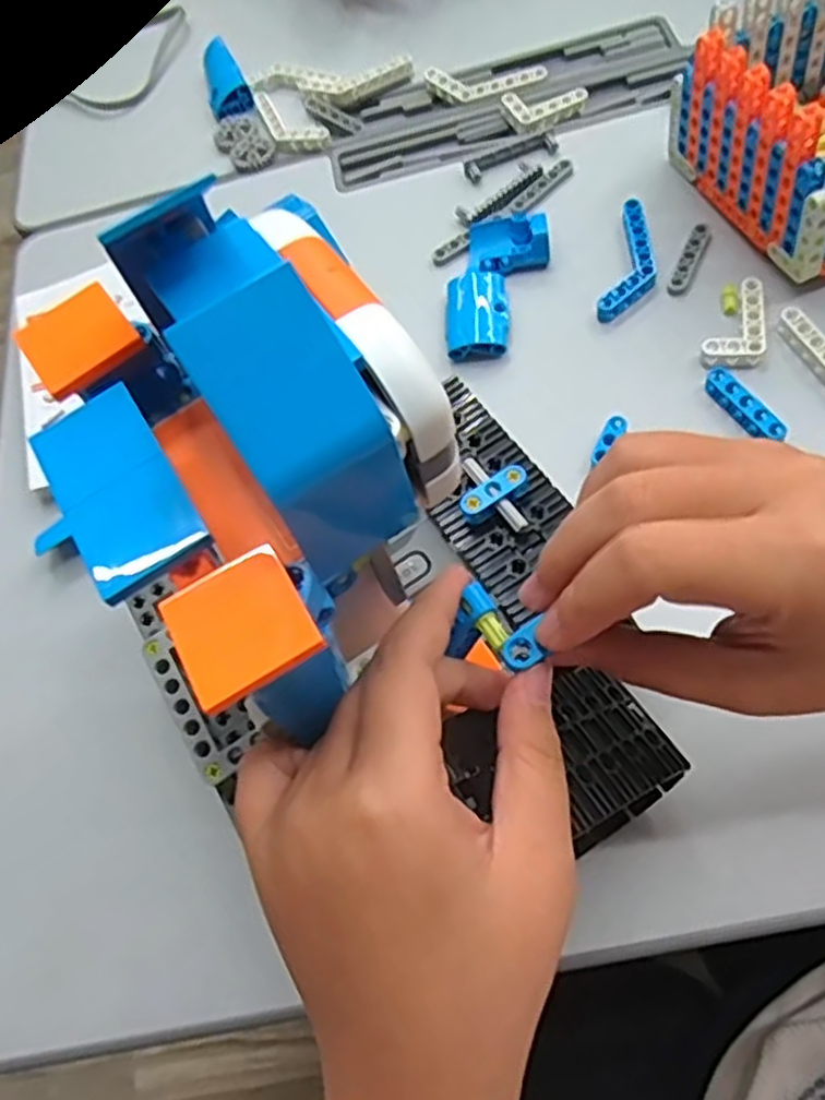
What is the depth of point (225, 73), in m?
0.577
